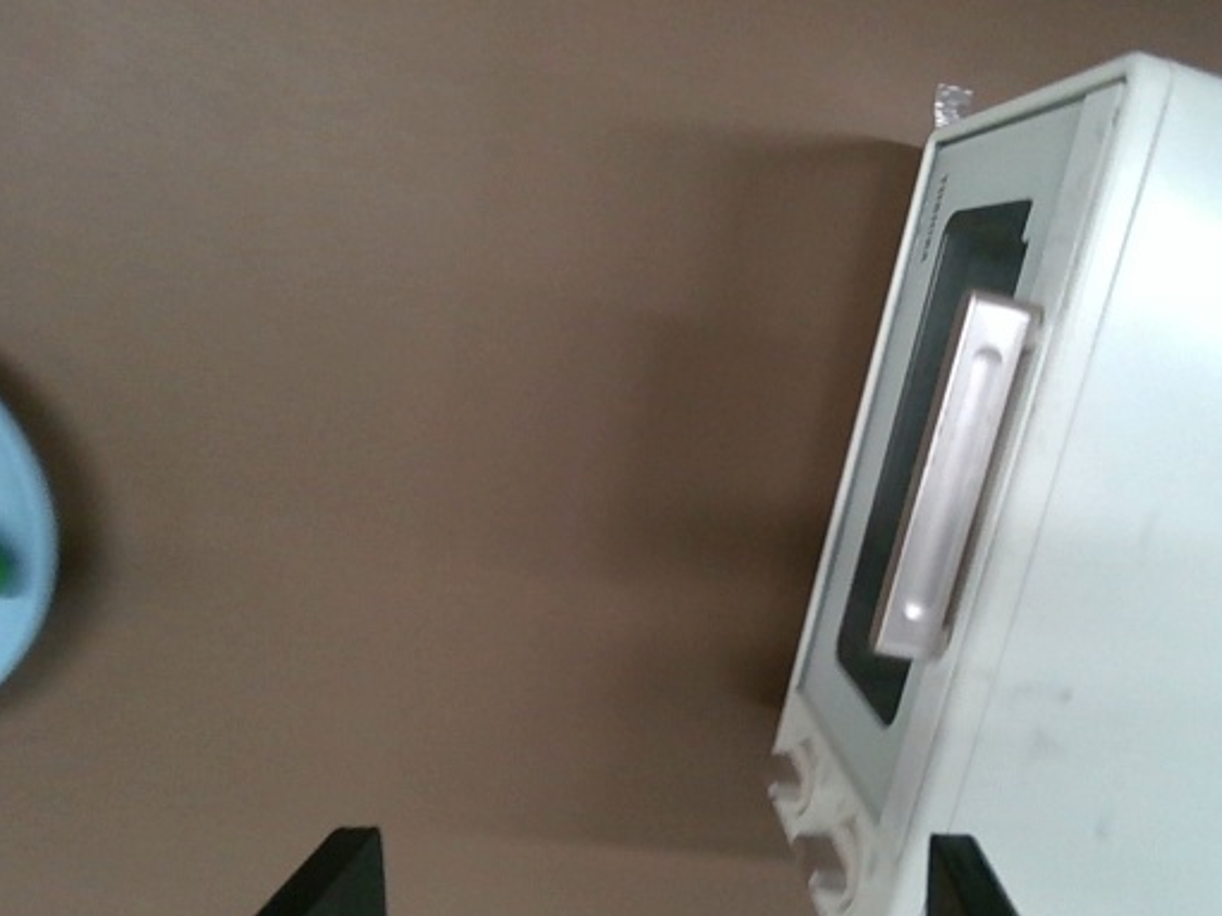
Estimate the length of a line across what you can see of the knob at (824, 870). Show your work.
Actual size ≈ 3.3 cm
Edges: (806, 833), (838, 897)
Apparent size = √((838 - 806)² + (897 - 833)²) = 72 px
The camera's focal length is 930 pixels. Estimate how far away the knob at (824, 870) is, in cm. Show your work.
Distance = focal length × actual size / apparent size = 930 × 3.3 / 72 = 42.6 cm
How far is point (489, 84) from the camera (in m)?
0.44
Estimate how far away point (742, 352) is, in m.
0.49
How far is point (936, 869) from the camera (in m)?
0.13
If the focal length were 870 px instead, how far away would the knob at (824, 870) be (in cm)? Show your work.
Distance = focal length × actual size / apparent size = 870 × 3.3 / 72 = 39.9 cm
